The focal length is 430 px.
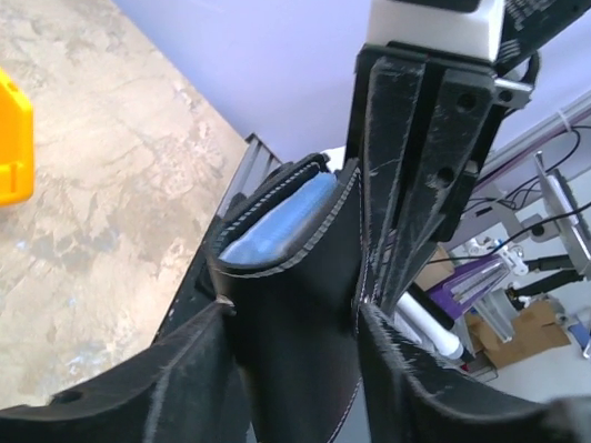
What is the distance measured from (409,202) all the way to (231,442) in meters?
0.27

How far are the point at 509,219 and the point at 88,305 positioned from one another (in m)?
0.74

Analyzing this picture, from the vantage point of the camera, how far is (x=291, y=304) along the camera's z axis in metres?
0.13

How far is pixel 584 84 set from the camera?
65.2 centimetres

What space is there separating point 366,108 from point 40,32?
44.1 cm

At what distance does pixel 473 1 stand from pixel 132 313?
1.078 feet

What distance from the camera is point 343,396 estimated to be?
6.42 inches

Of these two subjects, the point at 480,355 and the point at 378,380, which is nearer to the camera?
the point at 378,380

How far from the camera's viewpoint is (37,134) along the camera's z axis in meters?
0.40

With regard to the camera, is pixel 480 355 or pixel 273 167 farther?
pixel 480 355

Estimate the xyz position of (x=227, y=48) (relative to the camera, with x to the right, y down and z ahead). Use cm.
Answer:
(-10.6, -27.1, 69.6)

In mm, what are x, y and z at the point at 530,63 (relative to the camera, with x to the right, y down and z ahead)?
(132, -89, 238)

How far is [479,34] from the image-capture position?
183 millimetres

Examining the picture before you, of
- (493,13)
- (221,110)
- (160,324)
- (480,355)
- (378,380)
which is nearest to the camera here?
(378,380)

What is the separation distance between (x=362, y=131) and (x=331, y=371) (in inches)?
4.57

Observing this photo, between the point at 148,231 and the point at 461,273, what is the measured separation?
2.286ft

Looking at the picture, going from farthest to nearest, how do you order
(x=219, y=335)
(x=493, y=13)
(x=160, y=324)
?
(x=160, y=324), (x=493, y=13), (x=219, y=335)

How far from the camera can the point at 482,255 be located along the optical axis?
0.92 metres

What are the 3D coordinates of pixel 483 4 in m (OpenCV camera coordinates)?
(0.078, -0.090, 0.177)

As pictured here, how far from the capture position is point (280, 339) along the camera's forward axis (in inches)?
5.21

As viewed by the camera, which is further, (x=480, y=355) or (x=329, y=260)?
(x=480, y=355)

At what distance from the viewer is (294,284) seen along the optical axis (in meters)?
0.12

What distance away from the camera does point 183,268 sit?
0.45 metres
